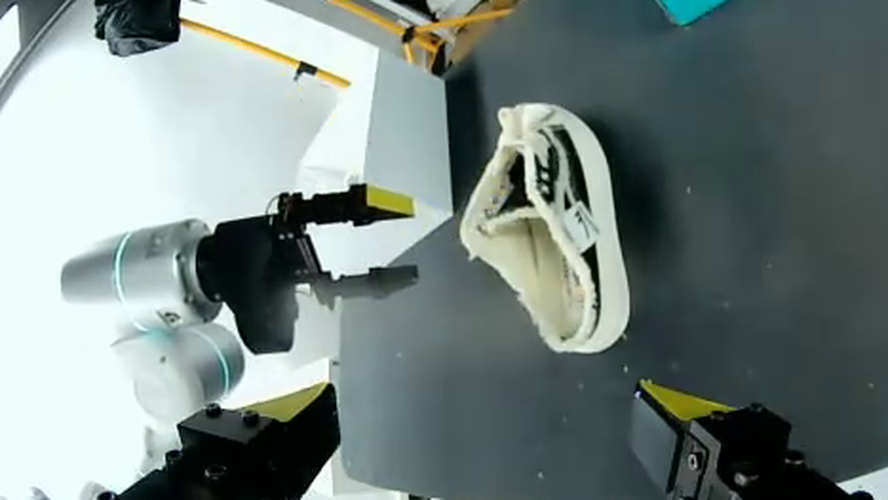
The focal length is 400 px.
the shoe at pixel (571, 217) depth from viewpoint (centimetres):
31.0
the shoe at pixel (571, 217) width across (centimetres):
13.2
